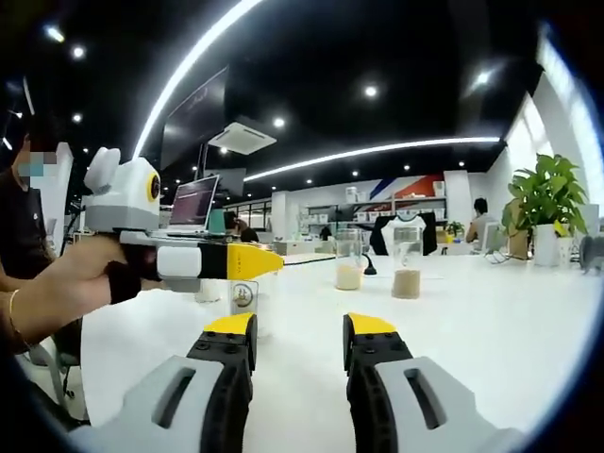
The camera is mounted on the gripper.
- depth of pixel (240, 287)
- 162 millimetres
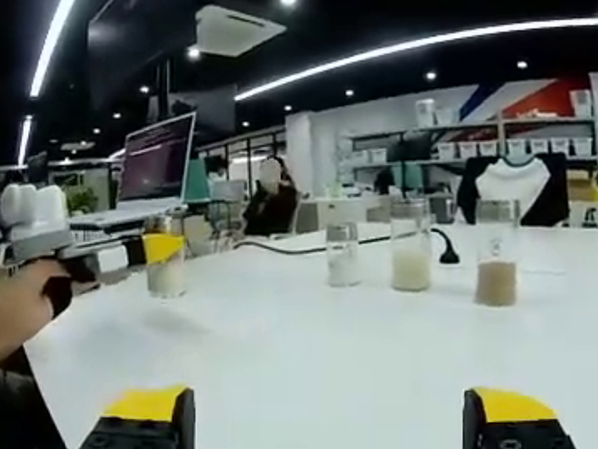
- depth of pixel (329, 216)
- 3823 millimetres
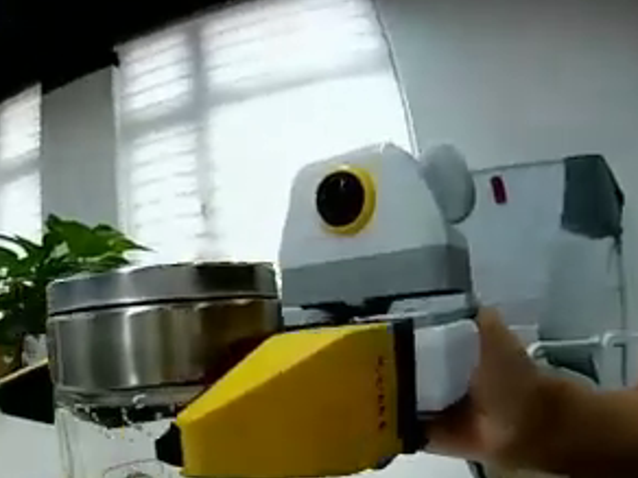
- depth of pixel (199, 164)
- 2476 millimetres
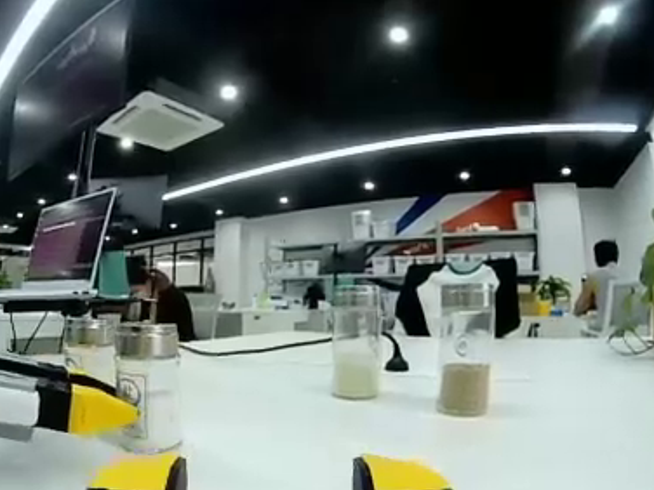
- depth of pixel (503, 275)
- 1088 millimetres
